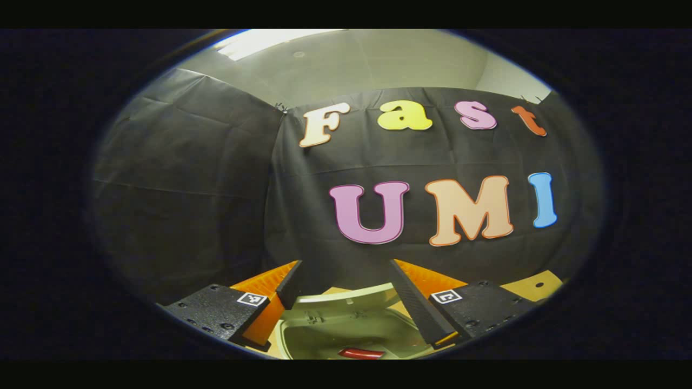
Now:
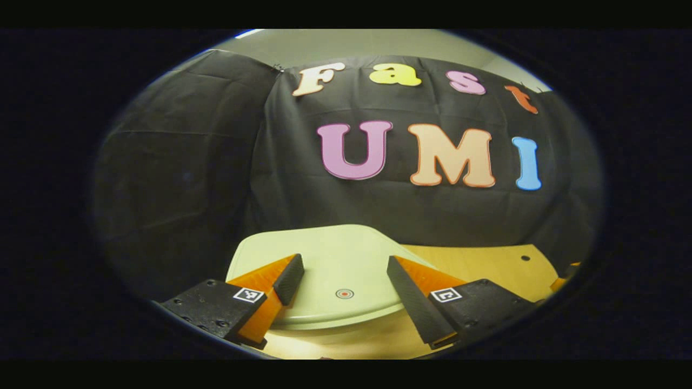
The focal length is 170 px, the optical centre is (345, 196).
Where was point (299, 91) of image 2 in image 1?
[306, 141]
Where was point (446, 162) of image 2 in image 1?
[465, 220]
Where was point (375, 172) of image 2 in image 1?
[393, 237]
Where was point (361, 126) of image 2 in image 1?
[376, 188]
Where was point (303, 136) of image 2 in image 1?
[315, 197]
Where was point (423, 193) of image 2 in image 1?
[442, 252]
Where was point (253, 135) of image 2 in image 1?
[263, 192]
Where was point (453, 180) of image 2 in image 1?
[472, 236]
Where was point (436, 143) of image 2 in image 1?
[454, 200]
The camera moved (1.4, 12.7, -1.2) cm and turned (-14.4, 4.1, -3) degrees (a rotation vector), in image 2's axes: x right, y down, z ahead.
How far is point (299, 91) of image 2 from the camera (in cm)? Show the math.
Same point in image 1: (306, 141)
Lens distortion: too large to triangulate
Depth by eye ≈ 70.9 cm
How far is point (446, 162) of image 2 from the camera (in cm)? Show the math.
Same point in image 1: (465, 220)
Lens distortion: too large to triangulate
Depth by eye ≈ 55.4 cm
